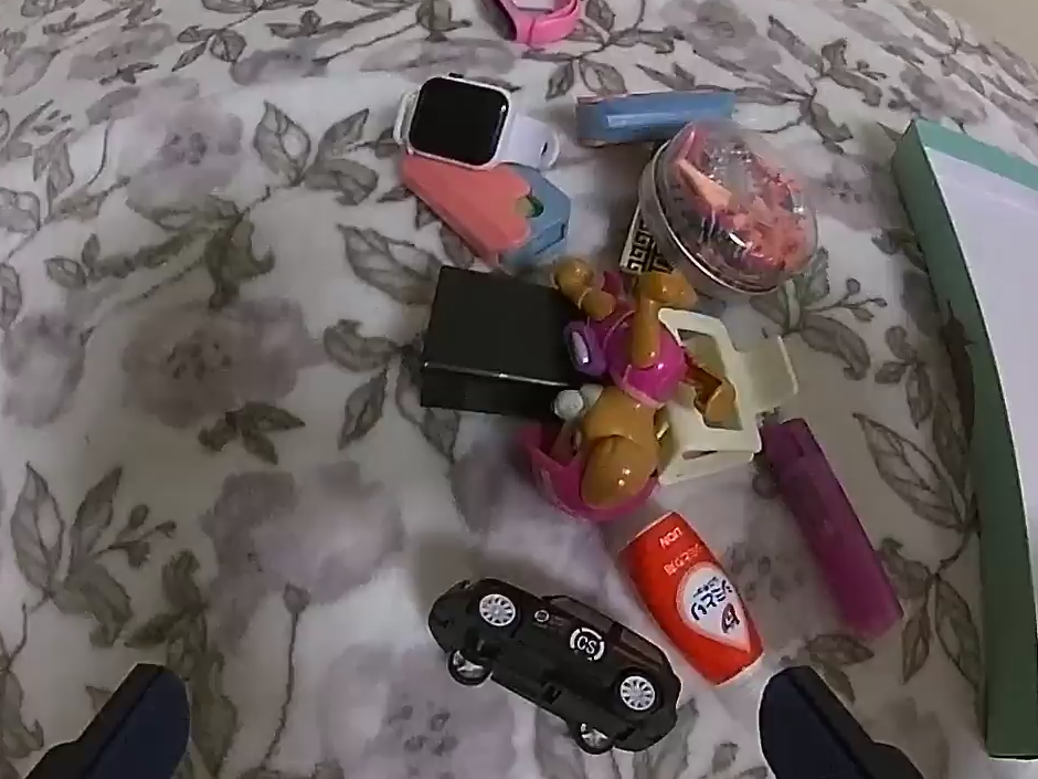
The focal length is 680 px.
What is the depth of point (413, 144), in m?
0.241
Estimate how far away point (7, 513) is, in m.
0.218
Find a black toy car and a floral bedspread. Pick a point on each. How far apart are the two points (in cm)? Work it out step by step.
Black toy car: at (568, 658), depth ≈ 17.3 cm
Floral bedspread: at (45, 393), depth ≈ 23.5 cm
Offset in the image plane ≈ 21.3 cm
Depth offset = 23.5 − 17.3 = 6.2 cm
Straight-line distance = √(offset in the image plane² + depth offset²) = √(21.3² + 6.2²) = 22.2 cm
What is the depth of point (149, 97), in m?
0.299
